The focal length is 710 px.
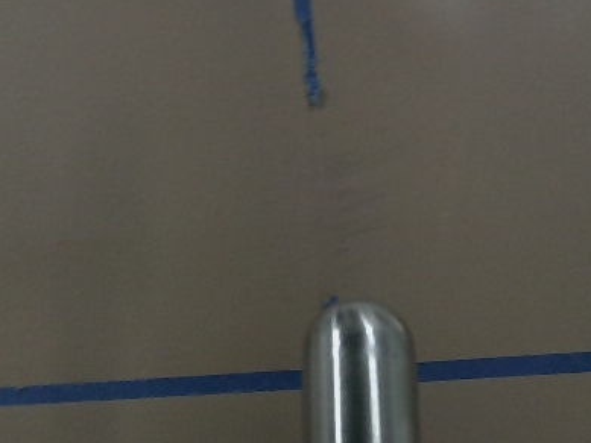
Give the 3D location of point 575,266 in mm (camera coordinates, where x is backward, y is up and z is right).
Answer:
(-353, -23, 141)

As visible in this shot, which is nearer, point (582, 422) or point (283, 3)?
point (582, 422)

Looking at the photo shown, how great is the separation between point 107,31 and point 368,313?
30.9 centimetres

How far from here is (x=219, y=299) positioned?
1.219 feet

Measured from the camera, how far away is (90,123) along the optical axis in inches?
15.77

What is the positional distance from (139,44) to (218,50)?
46 mm

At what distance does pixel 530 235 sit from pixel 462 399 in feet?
0.296

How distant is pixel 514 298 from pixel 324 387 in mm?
225

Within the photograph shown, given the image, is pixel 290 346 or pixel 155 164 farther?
pixel 155 164

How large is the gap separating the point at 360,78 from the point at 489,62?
0.229 ft

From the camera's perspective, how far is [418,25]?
0.389 meters

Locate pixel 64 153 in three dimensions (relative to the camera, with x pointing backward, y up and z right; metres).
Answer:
(-0.399, 0.038, -0.129)

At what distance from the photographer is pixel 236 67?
39.7 centimetres

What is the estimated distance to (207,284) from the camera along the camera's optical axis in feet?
1.227

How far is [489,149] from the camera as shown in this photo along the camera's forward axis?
0.370 metres

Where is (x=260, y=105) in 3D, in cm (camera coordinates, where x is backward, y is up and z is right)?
(-39.1, 6.4, -1.9)

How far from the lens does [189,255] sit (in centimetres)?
37.8

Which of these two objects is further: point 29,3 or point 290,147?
point 29,3

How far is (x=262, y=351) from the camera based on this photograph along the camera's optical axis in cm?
36.3

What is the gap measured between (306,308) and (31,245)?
155mm

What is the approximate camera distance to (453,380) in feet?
1.144

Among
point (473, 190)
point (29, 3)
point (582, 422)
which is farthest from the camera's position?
point (29, 3)

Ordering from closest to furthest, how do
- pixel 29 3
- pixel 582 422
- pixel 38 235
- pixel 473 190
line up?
pixel 582 422 < pixel 473 190 < pixel 38 235 < pixel 29 3
